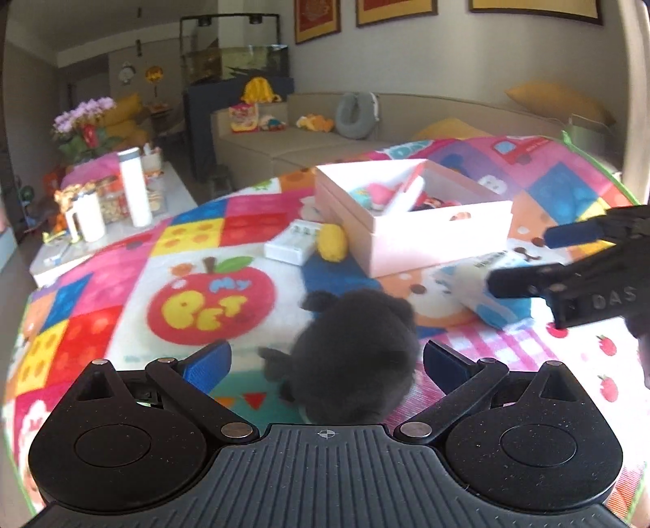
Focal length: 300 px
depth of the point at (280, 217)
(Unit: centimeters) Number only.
44.5
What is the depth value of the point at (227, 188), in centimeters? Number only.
195.5
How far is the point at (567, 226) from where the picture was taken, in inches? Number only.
7.4
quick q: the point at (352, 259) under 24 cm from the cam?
Nope.
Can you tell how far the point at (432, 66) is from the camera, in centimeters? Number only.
132.4
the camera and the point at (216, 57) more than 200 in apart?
Nope.
